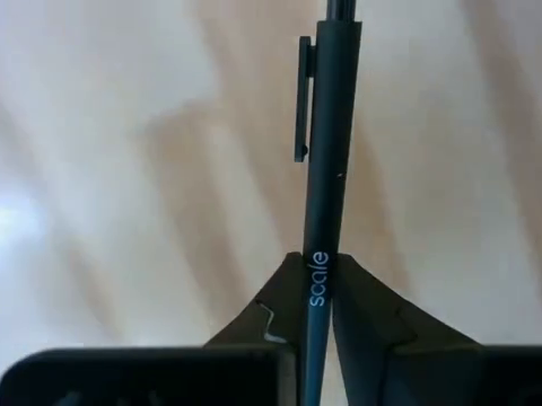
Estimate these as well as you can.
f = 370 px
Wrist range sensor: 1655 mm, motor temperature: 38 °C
**Question:** Roughly how far is point (283,296) from the black pen at (322,135) in the actual scene (centimeters)?
**Answer:** About 3.7 centimeters

**Question:** Camera distance of point (121,298) (centimeters)?
**Answer:** About 17.1 centimeters

**Question:** Estimate the camera's range to point (141,156). (Unit: centimeters)
**Answer:** About 15.2 centimeters

**Question:** So how far away from us is the black pen at (322,135) in this picture (centimeters)?
**Answer:** About 8.5 centimeters

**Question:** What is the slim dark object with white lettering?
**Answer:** A pen

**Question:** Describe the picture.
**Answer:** A black gripper holds a dark pen marked "scale" above a blurry, light wood-look surface.

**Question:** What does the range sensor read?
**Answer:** 1655 mm

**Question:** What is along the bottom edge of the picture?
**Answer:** The black jaws of a gripper are along the bottom edge.

